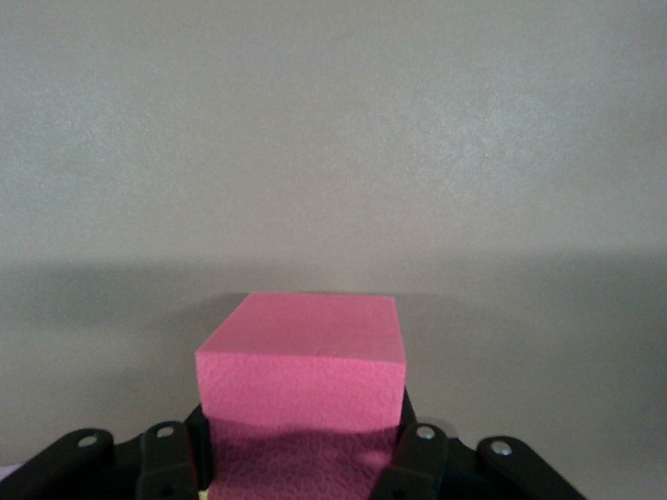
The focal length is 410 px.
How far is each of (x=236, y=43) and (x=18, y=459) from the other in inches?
9.16

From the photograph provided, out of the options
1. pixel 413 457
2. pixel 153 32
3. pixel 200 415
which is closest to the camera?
pixel 413 457

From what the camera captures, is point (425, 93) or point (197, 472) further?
point (425, 93)

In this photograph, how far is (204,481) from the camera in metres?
0.121

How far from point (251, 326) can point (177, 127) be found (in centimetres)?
11.1

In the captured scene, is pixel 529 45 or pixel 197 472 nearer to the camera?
pixel 197 472

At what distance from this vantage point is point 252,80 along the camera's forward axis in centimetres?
18.9

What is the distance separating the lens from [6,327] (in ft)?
0.641

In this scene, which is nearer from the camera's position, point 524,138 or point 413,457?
point 413,457

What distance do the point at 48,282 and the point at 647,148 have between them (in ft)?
1.001

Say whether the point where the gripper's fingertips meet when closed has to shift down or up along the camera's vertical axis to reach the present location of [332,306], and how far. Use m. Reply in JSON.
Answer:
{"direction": "up", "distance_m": 0.042}

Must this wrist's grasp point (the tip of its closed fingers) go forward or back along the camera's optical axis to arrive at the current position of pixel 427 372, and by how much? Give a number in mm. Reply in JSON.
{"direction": "forward", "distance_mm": 45}

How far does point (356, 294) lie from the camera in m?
0.203

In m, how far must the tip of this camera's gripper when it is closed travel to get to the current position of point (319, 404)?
0.052

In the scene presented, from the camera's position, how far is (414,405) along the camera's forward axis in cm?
21.1

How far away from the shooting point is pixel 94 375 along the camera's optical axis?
200 millimetres

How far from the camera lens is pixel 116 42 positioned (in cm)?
18.4

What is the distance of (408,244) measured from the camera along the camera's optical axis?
201 mm

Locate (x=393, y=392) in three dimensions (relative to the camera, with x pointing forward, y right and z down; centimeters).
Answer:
(11.4, 1.6, 3.9)

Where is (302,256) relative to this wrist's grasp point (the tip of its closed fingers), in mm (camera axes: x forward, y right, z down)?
(35, -6, -61)

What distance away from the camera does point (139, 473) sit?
4.03 inches

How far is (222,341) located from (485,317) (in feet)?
0.462

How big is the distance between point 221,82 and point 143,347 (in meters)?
0.134

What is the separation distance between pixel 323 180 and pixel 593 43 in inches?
5.83

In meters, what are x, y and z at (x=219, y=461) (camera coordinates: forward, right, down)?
(0.122, -0.036, 0.063)

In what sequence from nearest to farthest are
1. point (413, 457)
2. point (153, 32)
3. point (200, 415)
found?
point (413, 457), point (200, 415), point (153, 32)

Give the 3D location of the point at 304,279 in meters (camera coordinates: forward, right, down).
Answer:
(0.201, -0.016, 0.012)
